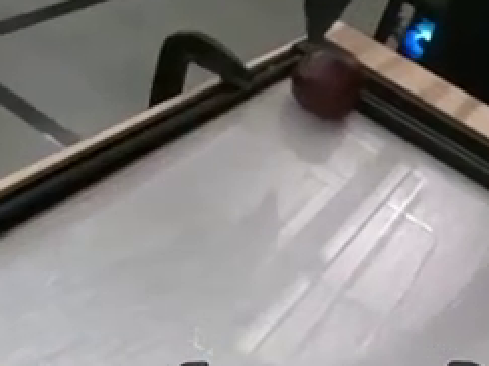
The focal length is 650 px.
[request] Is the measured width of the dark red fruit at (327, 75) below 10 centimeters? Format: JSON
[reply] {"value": true}
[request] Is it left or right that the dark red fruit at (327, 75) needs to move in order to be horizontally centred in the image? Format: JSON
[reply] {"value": "left"}
